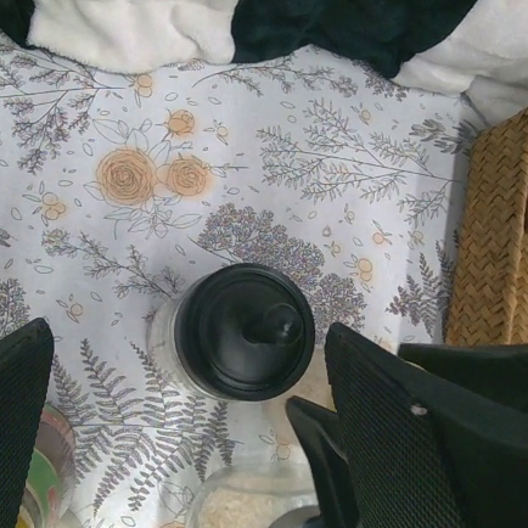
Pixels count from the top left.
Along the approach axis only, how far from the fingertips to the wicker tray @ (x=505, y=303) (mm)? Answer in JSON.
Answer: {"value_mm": 111}
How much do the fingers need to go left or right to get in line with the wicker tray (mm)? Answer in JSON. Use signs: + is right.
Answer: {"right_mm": 195}
